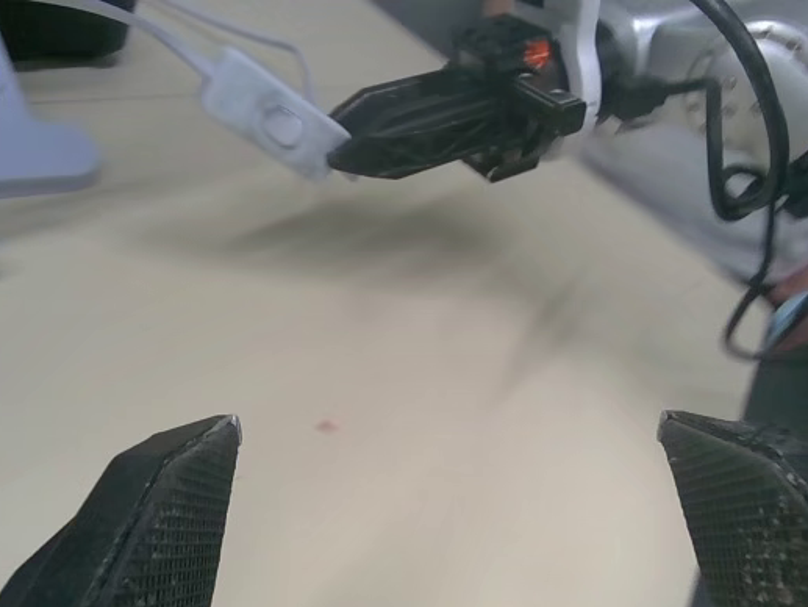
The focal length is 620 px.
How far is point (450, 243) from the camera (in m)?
0.365
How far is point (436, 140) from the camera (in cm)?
24.9
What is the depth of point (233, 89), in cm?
22.8
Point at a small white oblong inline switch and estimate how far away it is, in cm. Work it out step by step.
Pixel: (282, 124)
Opposite edges: (267, 110), (299, 142)
Size in the image = √((299 − 267)² + (142 − 110)²) = 45 px
Physical size ≈ 1.6 cm
Depth = focal length × physical size ÷ size in the image = 620 × 1.6 ÷ 45 = 22.0 cm
